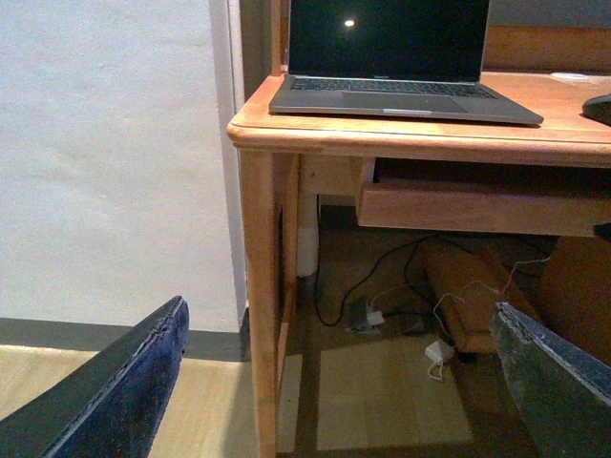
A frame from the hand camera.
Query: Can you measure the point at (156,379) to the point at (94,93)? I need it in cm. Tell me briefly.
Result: roughly 70.2 cm
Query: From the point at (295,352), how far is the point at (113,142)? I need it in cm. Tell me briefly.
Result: About 69.2 cm apart.
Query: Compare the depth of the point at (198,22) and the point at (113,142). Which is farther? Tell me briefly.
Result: The more distant is the point at (113,142).
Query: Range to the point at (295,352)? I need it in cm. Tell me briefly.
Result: That's 105.0 cm.
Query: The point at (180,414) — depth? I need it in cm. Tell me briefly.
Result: It's roughly 86.9 cm from the lens.
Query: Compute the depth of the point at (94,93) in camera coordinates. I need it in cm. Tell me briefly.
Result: 64.2 cm from the camera.
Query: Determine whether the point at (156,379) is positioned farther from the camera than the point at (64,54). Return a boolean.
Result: false
